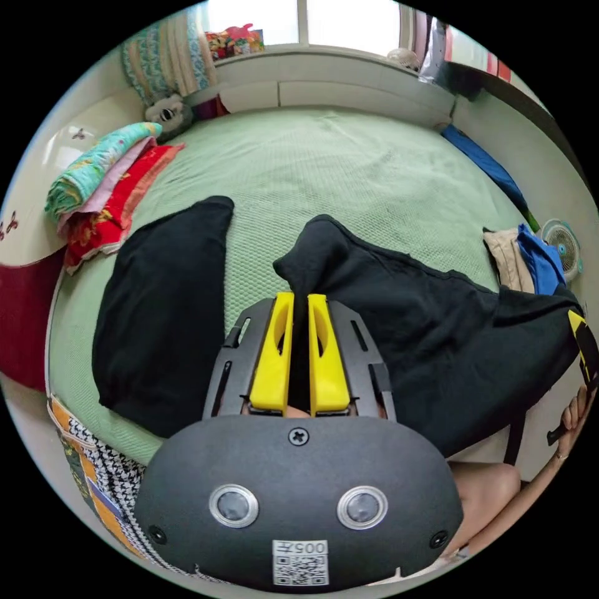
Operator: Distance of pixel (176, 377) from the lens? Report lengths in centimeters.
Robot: approx. 23.8 centimeters
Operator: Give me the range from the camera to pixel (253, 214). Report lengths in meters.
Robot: approx. 0.375 meters
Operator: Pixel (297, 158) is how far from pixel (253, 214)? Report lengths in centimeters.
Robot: approx. 31.5 centimeters
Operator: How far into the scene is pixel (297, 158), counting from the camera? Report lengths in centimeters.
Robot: approx. 47.4 centimeters
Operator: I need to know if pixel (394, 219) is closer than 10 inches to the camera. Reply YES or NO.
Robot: NO
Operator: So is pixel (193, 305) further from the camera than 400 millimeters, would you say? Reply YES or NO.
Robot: NO
